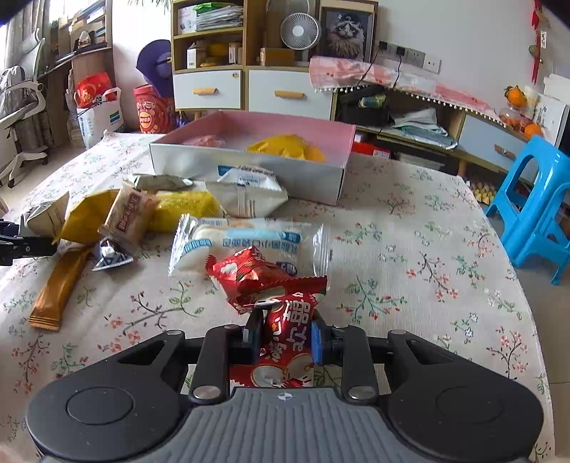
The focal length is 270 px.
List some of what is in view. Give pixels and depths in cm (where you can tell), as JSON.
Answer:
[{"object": "clear roll packet", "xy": [249, 238]}, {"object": "blue stool", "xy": [534, 199]}, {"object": "red foil packet", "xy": [290, 317], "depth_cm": 11.4}, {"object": "biscuit pack", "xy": [128, 217], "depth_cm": 19.8}, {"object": "pink-lined box", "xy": [199, 160], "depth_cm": 28.8}, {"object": "yellow bag", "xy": [285, 147], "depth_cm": 27.2}]

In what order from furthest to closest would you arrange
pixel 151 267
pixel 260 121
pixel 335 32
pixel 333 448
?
pixel 335 32 > pixel 260 121 > pixel 151 267 > pixel 333 448

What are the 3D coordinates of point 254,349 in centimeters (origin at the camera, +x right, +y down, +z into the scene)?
(-1.2, 3.5, 9.1)

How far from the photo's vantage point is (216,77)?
94.7 cm

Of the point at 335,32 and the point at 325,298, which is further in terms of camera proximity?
the point at 335,32

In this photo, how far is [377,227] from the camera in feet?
0.853

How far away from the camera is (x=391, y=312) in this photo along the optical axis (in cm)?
18.3

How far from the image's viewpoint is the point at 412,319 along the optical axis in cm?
17.8

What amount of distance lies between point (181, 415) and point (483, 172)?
1.468 meters

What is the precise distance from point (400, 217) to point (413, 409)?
262 millimetres

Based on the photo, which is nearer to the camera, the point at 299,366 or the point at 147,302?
the point at 299,366

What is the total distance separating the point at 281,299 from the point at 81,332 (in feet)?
0.514

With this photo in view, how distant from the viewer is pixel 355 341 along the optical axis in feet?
0.272

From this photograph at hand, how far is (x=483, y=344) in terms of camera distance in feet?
0.514

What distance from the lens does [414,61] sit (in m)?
0.895

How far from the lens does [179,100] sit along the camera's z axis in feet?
3.466

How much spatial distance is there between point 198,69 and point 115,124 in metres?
0.826

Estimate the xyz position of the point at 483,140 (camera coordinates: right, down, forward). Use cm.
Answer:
(82.2, -46.2, 80.7)
